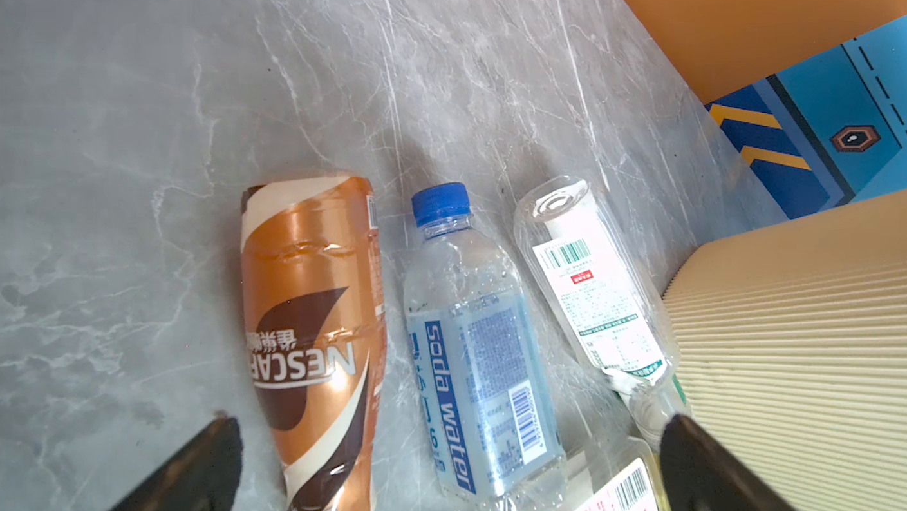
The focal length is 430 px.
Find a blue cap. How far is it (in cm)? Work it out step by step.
Position in the image: (439, 200)
Endpoints: (413, 210), (467, 196)
Span in the image = sqrt((467 - 413)**2 + (210 - 196)**2) = 56 px
Actual span ~ 3.1 cm
Depth = focal length * actual span / span in the image = 430 * 3.1 / 56 = 23.8 cm
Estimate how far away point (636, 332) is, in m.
0.265
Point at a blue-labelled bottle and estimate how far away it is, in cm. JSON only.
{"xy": [487, 407], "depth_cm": 20.3}
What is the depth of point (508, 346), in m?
0.218
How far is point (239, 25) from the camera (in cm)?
23.6
